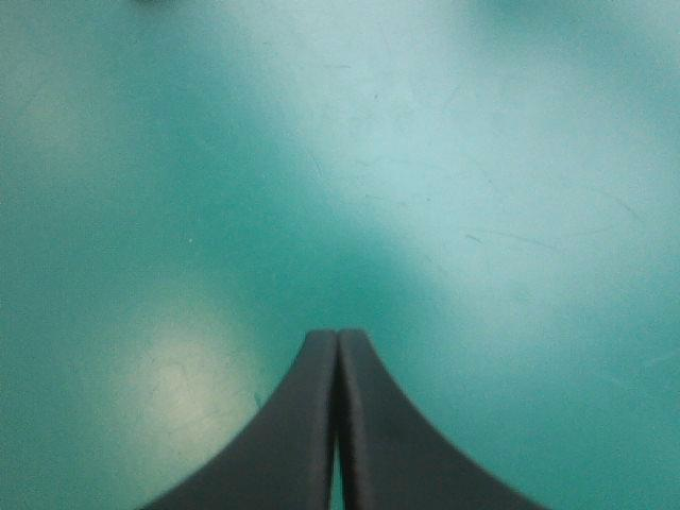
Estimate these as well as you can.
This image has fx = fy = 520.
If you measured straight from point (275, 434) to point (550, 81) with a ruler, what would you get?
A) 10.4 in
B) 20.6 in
A
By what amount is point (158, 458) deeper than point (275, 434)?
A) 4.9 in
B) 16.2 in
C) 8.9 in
C
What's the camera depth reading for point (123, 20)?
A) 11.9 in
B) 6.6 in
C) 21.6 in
A
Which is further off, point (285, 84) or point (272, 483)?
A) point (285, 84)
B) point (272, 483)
A
